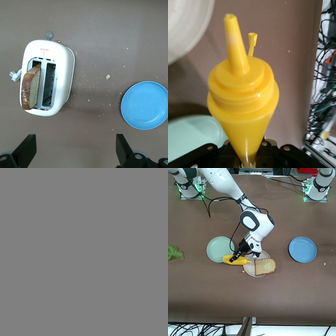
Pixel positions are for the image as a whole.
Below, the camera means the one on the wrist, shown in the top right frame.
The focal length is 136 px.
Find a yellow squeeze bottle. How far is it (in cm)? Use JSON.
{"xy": [242, 105], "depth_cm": 7.7}
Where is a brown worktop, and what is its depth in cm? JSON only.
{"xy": [289, 52], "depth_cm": 37.7}
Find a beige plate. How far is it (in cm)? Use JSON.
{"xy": [173, 28], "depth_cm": 16.6}
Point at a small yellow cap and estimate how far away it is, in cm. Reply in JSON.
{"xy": [251, 40], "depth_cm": 21.6}
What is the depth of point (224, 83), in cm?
7.6
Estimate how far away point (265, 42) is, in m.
0.30
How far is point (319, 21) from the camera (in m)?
0.41
